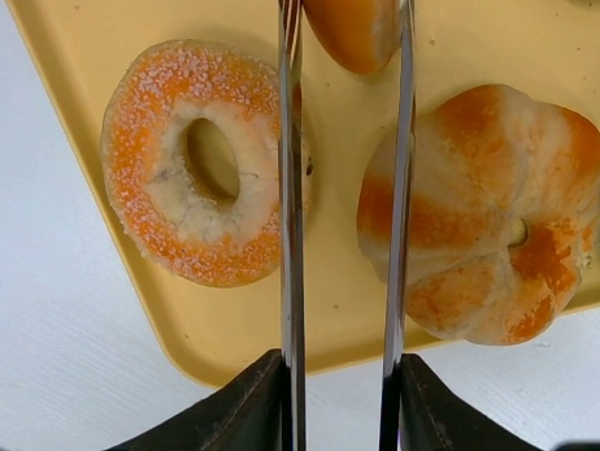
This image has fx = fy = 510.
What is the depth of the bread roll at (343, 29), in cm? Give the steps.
True span ≈ 3.0 cm
Endpoints: (312, 29), (399, 29)
Apparent span = 399 − 312 = 87 px
Distance from the camera = focal length × true span ÷ apparent span = 510 × 3.0 ÷ 87 = 17.6 cm
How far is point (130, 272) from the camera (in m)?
0.231
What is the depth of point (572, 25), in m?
0.205
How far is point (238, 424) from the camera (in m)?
0.091
